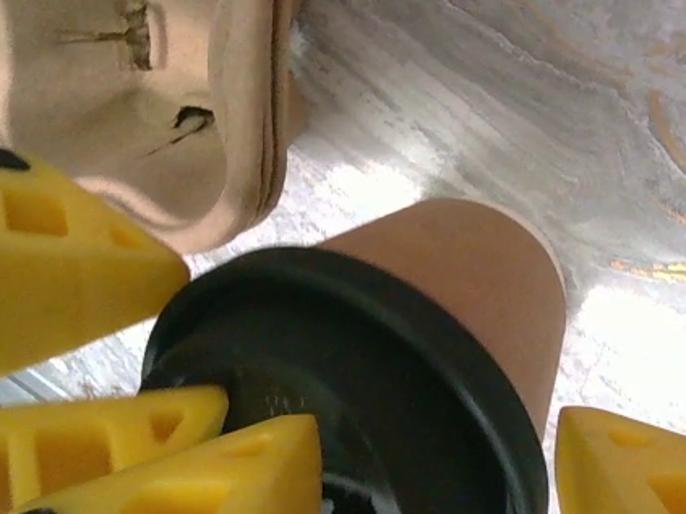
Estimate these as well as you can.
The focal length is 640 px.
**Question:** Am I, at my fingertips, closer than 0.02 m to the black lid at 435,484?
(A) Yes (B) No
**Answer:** A

